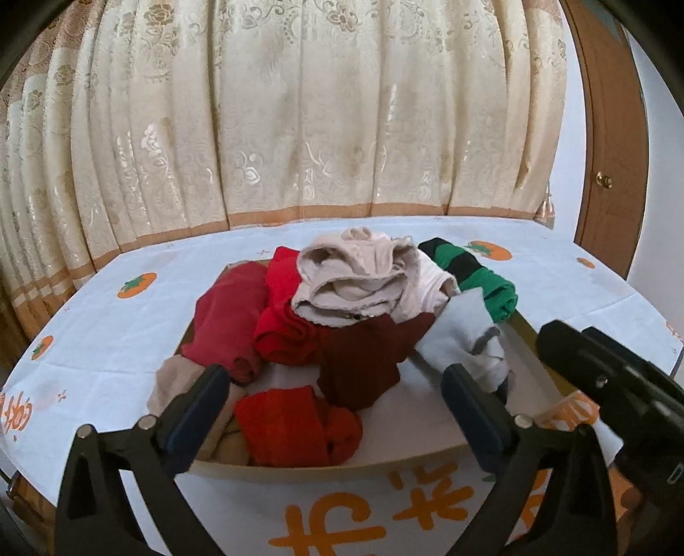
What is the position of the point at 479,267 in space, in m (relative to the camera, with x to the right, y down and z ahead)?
(0.136, -0.024, 0.222)

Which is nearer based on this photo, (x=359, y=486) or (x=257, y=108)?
(x=359, y=486)

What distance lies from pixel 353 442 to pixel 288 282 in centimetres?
14.4

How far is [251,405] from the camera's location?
0.482 ft

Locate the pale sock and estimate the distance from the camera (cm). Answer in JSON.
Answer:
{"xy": [466, 338], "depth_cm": 16.1}

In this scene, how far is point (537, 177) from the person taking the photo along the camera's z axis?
1.627 feet

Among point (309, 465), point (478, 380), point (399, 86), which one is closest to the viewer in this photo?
point (309, 465)

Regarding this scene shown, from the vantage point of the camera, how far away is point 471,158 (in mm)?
480

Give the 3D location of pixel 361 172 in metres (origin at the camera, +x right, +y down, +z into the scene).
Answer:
(0.054, -0.254, 0.510)

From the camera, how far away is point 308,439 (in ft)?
0.408

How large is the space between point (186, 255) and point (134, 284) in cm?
12.1

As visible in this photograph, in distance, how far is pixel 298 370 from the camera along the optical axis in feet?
0.672

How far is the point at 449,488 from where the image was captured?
114 mm

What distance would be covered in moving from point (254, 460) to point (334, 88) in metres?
0.567

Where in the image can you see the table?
(106, 342)

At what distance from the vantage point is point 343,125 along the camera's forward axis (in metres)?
0.444

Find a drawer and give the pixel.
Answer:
(342, 464)

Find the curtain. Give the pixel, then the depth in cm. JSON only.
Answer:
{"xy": [299, 107], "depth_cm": 41.0}

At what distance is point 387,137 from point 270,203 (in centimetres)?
28.3

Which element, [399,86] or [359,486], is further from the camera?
[399,86]

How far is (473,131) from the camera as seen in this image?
441 mm
